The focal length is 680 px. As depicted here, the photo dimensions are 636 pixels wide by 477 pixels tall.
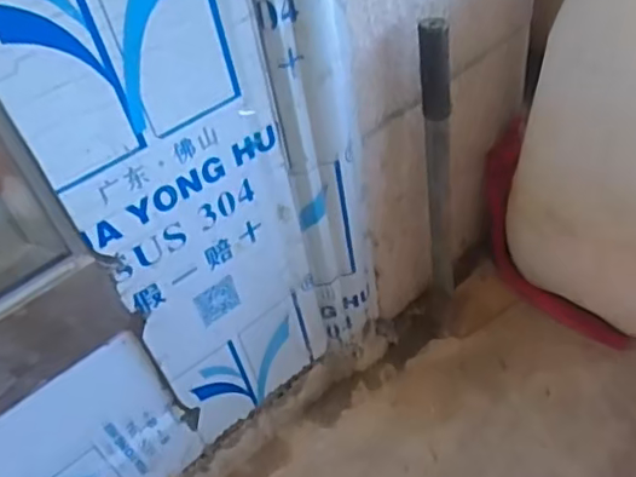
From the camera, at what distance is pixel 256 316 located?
0.673 metres

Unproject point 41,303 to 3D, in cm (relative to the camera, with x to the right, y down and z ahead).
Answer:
(-19.4, 4.8, 51.0)

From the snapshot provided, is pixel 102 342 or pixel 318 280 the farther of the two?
pixel 318 280

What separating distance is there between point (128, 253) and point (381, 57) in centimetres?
28.9

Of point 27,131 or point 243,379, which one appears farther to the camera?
point 243,379

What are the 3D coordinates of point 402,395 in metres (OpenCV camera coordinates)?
(0.105, 0.193, 0.810)

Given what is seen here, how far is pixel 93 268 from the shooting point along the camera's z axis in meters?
0.524

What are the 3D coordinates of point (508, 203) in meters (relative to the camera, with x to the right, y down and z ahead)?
(0.236, -0.041, 0.816)

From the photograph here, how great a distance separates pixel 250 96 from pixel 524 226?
1.309 ft

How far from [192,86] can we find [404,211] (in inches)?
13.87

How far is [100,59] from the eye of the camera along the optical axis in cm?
45.1

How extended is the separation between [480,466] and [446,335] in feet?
0.577

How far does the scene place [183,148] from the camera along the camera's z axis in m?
0.524

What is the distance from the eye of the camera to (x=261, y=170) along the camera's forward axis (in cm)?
58.2

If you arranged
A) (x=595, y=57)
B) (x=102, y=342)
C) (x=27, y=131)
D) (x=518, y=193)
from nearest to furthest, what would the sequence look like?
(x=27, y=131) → (x=102, y=342) → (x=595, y=57) → (x=518, y=193)

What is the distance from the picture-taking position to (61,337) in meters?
0.537

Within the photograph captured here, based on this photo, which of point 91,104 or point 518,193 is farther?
point 518,193

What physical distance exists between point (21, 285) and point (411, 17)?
40.3 cm

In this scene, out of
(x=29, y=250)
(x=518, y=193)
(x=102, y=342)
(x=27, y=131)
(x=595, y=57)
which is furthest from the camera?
(x=518, y=193)

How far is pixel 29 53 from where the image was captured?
42.7cm

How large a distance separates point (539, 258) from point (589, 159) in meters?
0.162

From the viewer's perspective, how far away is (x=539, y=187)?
28.83 inches

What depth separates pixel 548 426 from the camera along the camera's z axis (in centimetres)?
74.0
